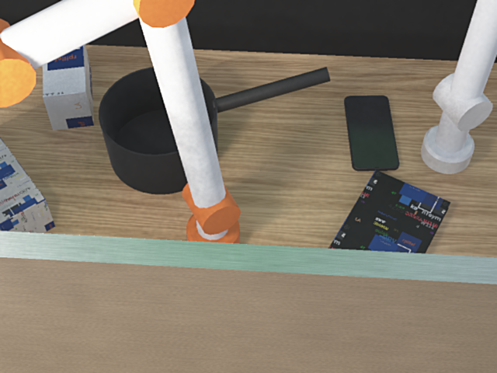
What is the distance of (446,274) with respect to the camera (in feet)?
1.707

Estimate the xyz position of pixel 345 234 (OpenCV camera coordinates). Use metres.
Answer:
(0.136, 0.067, 1.121)

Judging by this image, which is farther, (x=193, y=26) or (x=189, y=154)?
(x=193, y=26)

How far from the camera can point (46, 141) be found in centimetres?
123.8

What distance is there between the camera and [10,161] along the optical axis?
112.7 cm

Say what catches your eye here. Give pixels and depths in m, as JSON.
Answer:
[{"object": "box", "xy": [69, 90], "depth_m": 1.194}, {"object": "pot", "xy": [151, 130], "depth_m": 1.246}]

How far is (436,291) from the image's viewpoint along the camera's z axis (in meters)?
0.529

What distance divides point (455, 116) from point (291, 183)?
0.255 m

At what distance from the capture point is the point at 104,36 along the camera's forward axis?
1.799 m

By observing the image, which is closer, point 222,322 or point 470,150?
point 222,322

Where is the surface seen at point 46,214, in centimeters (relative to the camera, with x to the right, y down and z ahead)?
(-28.1, 3.9, 111.5)

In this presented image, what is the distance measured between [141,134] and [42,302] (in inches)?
26.88

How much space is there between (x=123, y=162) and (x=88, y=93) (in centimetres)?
15.2

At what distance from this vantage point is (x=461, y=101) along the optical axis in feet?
3.575

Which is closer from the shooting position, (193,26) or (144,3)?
(144,3)

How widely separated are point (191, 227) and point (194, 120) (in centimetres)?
26.1

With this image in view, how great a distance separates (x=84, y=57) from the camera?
1.235 m

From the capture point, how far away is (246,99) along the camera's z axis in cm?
115.7
